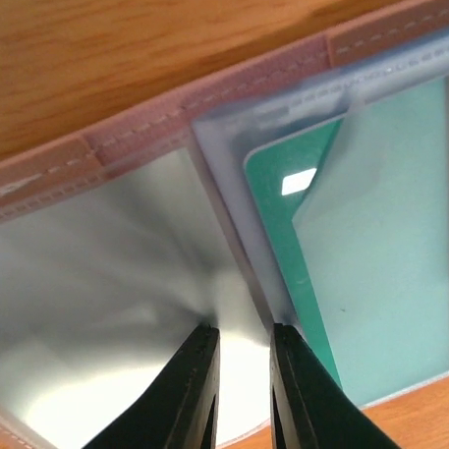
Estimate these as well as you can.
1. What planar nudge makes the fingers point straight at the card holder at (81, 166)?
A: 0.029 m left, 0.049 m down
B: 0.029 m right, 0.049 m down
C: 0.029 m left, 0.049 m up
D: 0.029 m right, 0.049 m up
C: 0.029 m left, 0.049 m up
